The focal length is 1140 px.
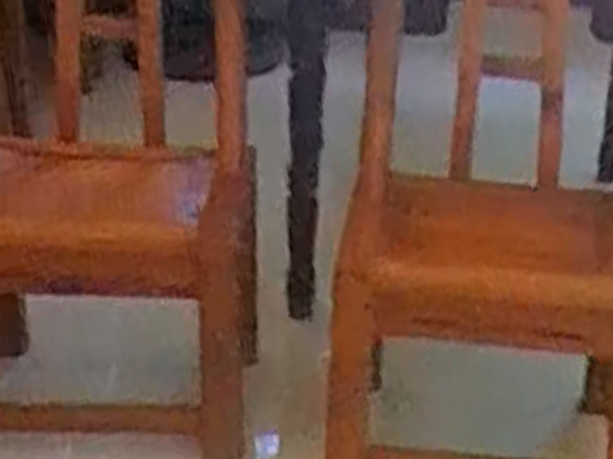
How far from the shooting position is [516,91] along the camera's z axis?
1385mm

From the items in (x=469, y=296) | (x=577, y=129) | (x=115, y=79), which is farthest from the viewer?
(x=115, y=79)

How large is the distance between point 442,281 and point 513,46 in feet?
1.050

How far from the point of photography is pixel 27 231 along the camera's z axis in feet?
4.221

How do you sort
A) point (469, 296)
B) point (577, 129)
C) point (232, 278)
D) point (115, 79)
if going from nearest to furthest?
1. point (469, 296)
2. point (232, 278)
3. point (577, 129)
4. point (115, 79)

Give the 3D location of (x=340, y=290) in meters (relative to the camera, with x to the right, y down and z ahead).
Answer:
(0.037, 0.066, 1.226)

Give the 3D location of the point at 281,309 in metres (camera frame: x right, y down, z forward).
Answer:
(-0.036, 0.117, 1.679)

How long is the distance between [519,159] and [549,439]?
1.242ft

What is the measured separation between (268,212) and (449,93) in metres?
0.315

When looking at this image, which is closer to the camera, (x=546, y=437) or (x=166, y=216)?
(x=166, y=216)

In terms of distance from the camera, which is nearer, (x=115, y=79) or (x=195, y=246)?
(x=195, y=246)

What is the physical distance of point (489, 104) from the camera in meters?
1.399

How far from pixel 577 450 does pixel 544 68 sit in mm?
515

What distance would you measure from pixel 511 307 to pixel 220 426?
1.360 ft

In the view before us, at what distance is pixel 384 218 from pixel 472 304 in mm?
262

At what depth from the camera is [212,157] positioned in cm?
141.1

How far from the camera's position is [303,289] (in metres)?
1.689

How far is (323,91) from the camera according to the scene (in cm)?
194.3

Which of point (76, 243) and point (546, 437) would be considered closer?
point (76, 243)

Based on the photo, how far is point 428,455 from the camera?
4.519ft

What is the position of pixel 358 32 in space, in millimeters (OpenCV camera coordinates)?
(87, -332, 1926)

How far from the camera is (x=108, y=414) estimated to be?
1.433 metres

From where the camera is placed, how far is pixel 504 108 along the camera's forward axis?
1.401m
